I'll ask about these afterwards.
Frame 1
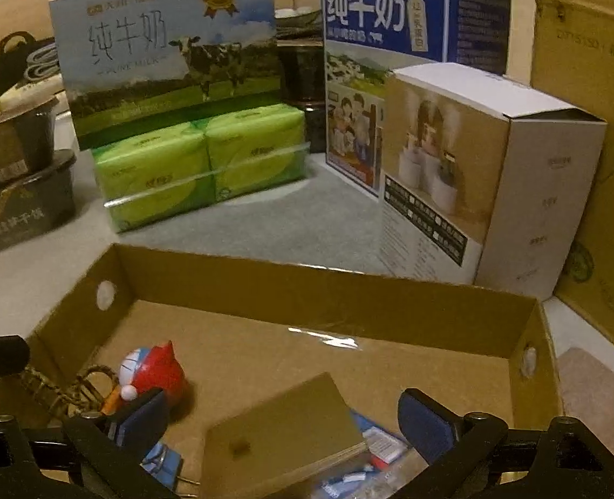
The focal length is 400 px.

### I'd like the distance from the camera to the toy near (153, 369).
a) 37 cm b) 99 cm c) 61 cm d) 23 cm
d

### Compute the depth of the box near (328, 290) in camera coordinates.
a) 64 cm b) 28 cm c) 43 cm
b

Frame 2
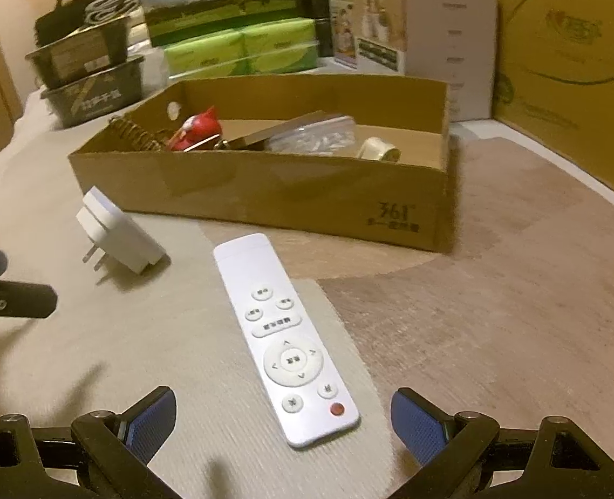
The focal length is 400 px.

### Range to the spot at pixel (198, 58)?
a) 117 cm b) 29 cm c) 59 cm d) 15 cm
c

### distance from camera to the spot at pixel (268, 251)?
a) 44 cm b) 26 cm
b

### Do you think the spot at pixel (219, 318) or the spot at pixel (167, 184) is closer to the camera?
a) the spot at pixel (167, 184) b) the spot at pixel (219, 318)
b

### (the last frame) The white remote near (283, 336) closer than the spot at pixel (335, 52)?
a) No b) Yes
b

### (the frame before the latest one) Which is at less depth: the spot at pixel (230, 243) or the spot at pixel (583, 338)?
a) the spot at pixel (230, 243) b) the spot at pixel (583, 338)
b

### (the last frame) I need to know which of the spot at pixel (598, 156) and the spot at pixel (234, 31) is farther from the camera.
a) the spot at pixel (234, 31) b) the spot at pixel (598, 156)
a

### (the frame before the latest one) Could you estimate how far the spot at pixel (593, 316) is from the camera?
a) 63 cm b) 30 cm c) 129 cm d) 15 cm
b

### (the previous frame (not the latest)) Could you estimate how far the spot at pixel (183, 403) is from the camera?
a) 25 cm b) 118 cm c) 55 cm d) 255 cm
a

